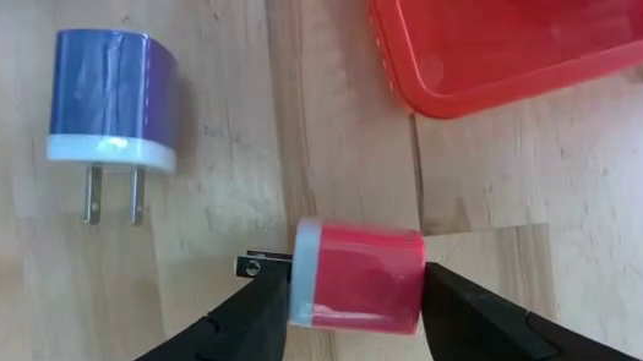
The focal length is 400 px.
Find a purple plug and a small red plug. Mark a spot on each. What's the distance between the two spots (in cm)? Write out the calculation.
Purple plug: pixel (112, 99), depth ≈ 10.2 cm
Small red plug: pixel (355, 275), depth ≈ 10.5 cm
Offset in the image plane ≈ 7.8 cm
Depth offset = 10.5 - 10.2 = 0.3 cm
Total distance = sqrt(offset in the image plane^2 + depth offset^2) = sqrt(7.8^2 + 0.3^2) = 7.8 cm
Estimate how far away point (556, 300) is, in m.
0.135
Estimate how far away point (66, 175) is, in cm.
13.0
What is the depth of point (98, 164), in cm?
10.9
